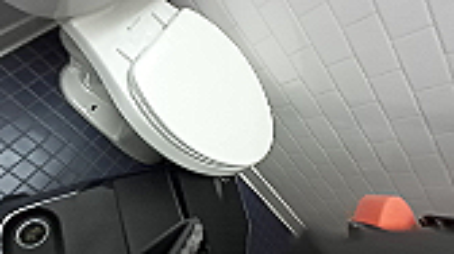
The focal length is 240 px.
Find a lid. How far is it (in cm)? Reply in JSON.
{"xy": [204, 87], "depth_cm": 61.6}
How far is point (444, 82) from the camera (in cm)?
56.4
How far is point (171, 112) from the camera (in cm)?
54.1
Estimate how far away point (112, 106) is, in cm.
89.3
